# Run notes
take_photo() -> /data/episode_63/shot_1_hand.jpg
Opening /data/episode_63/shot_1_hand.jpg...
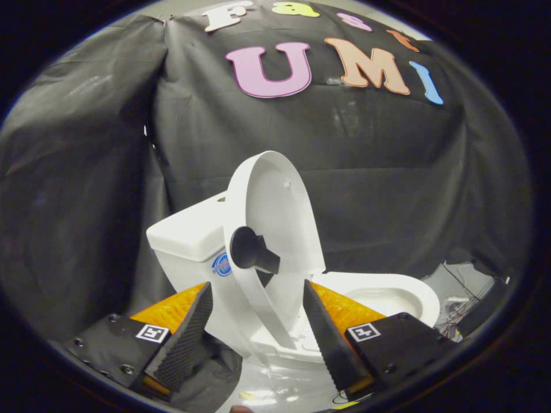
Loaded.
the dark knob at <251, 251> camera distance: 7.1 inches
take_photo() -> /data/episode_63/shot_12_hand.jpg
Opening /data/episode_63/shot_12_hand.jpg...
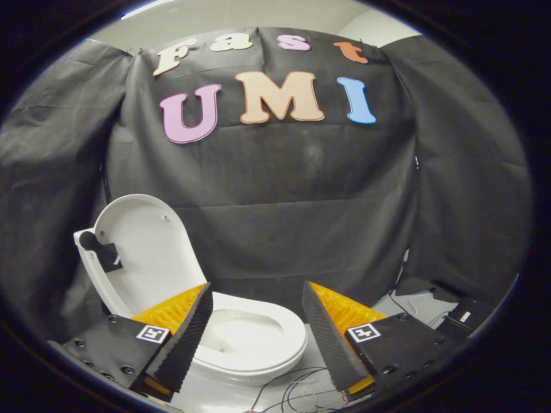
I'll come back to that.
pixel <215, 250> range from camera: 30.3 inches
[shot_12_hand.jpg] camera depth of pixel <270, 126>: 27.8 inches
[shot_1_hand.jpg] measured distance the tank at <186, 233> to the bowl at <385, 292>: 20.8 inches
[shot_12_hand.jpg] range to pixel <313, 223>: 31.3 inches
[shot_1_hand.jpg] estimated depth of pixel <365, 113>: 22.5 inches
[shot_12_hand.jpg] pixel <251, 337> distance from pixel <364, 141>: 38.9 inches
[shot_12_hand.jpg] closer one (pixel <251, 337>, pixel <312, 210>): pixel <251, 337>
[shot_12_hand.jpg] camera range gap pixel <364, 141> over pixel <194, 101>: 4.2 inches
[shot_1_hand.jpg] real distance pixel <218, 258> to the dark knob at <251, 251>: 3.1 inches
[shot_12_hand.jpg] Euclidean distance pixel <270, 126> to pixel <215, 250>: 25.5 inches
